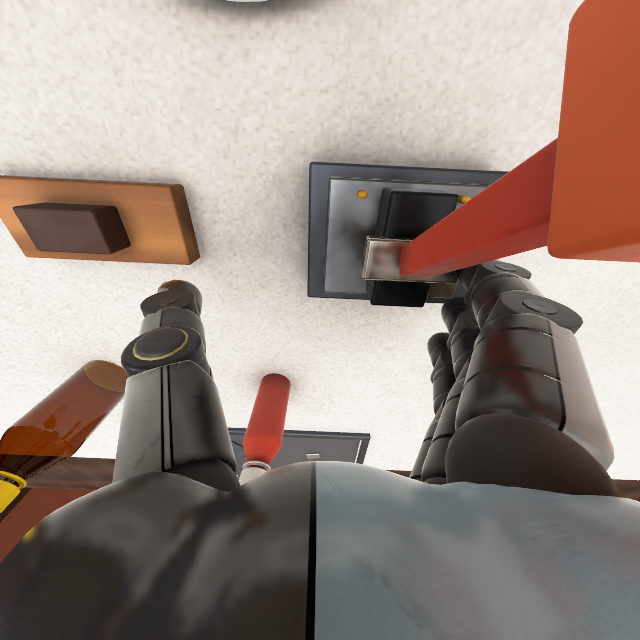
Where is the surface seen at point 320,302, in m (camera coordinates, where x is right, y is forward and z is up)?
(0.000, 0.223, 0.017)

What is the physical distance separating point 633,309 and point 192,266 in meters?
0.406

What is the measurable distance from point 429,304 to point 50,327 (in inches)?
15.13

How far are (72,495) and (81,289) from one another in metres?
1.493

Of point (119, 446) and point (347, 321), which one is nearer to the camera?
point (119, 446)

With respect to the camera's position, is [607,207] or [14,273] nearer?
[607,207]

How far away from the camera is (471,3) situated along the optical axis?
0.405 ft

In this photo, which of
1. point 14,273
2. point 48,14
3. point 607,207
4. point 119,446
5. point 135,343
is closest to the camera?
point 607,207

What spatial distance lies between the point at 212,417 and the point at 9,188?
8.94 inches

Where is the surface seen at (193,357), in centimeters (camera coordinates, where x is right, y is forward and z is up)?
(-5.1, 9.5, -1.5)

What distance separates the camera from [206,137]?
0.512ft

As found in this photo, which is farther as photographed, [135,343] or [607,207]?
[135,343]

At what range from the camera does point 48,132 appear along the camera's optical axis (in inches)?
6.15

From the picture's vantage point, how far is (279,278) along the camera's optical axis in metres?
0.210

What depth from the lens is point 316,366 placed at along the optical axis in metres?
0.268

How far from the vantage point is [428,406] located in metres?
0.303

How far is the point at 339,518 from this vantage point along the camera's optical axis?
0.084 ft

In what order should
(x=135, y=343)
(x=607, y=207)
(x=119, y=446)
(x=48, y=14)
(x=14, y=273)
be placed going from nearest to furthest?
(x=607, y=207)
(x=119, y=446)
(x=135, y=343)
(x=48, y=14)
(x=14, y=273)

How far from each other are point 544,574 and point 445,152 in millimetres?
202

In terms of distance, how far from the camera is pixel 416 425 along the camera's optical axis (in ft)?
1.069

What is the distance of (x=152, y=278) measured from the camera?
0.696 feet

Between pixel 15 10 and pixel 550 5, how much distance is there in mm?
285

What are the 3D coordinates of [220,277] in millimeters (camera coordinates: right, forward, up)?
(-89, 211, 38)
